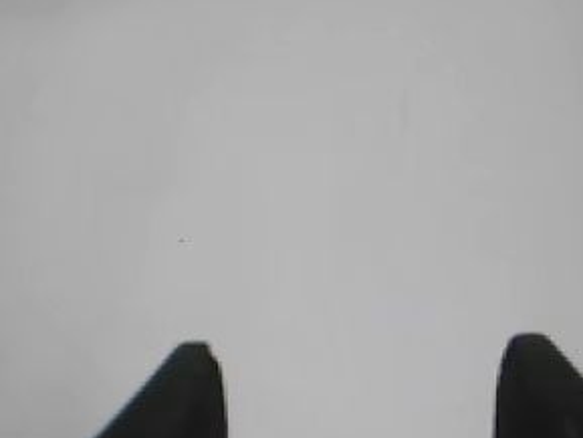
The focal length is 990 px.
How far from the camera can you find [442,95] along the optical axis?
39.2cm

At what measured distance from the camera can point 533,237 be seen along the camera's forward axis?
1.158 ft

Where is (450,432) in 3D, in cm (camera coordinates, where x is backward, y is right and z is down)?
(-31.5, 5.1, 6.9)

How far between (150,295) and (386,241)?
3.37 inches

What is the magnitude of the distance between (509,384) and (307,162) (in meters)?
0.275

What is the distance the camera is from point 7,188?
0.380 m

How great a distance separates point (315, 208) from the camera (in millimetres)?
366

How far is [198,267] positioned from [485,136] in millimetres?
121

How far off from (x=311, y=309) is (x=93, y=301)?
76mm

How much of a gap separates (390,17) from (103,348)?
0.182m

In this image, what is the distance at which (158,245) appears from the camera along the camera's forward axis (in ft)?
1.190

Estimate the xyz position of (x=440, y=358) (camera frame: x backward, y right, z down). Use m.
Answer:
(-0.330, 0.050, 0.047)

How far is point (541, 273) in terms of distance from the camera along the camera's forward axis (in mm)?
345

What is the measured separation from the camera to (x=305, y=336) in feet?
1.108

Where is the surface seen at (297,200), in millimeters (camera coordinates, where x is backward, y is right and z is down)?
(-369, 2, -7)

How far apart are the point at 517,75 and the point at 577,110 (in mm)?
29

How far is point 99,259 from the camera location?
361 mm

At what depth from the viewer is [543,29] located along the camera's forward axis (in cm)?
40.7
